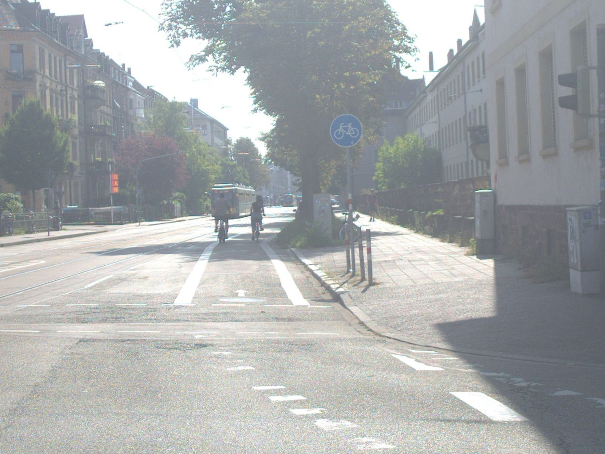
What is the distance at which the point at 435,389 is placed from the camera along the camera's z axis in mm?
10339

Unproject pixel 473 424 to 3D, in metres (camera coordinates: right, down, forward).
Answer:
(1.10, 1.26, 8.70)

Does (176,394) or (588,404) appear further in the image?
(176,394)

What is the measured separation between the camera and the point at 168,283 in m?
24.2

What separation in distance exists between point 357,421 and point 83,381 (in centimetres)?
318

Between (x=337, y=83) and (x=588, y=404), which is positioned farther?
(x=337, y=83)

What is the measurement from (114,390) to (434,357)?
11.8 feet

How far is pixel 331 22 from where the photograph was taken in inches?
1784

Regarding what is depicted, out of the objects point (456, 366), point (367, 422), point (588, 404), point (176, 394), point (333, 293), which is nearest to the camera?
point (367, 422)

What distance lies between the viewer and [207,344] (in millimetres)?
14175

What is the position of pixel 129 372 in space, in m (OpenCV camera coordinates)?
(-1.51, 1.26, 11.77)

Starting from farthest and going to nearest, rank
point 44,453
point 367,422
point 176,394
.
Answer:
point 176,394
point 367,422
point 44,453

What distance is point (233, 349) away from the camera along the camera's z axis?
45.0ft

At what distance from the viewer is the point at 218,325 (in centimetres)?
1618

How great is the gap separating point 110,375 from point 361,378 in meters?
2.14

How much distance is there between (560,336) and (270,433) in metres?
6.16

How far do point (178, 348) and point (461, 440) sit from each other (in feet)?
20.0

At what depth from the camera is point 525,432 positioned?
8.42m

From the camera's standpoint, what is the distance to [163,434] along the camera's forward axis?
8405 millimetres

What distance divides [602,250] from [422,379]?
21.3 ft

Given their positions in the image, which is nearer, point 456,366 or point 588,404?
point 588,404

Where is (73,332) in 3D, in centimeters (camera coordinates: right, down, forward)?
(-263, 120, 1544)

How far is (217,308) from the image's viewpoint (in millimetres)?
18759
